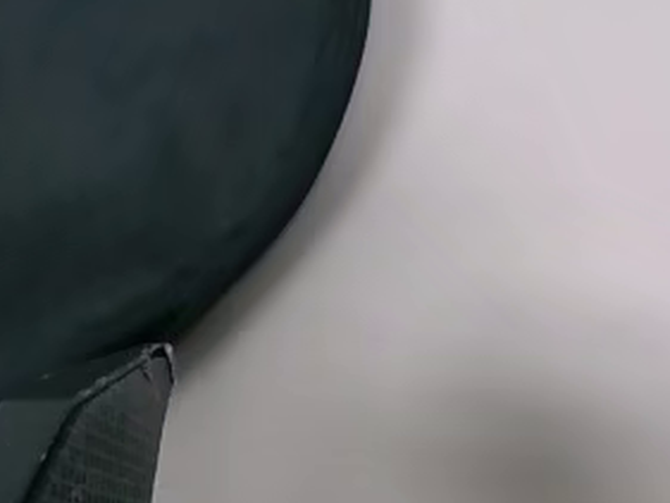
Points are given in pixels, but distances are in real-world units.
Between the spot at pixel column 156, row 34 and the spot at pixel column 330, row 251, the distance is 2.9 in.
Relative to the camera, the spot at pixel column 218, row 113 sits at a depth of 8.4 in.
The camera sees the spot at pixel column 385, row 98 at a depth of 8.5 in.
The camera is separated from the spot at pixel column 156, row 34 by 9.0 in.
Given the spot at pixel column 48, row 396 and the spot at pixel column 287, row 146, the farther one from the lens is the spot at pixel column 287, row 146.
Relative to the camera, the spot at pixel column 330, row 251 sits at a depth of 7.8 in.
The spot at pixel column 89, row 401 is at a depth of 3.2 in.
